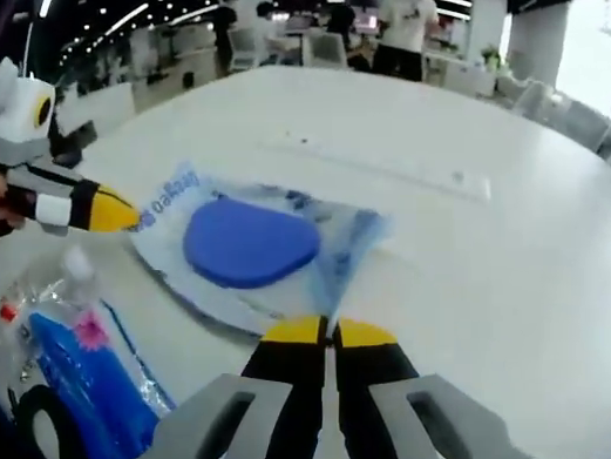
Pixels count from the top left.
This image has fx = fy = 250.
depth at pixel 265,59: 226.1 centimetres
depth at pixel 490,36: 267.9 centimetres
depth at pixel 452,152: 28.9 centimetres
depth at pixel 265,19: 201.2 centimetres
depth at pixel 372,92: 49.9 centimetres
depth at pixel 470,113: 44.1 centimetres
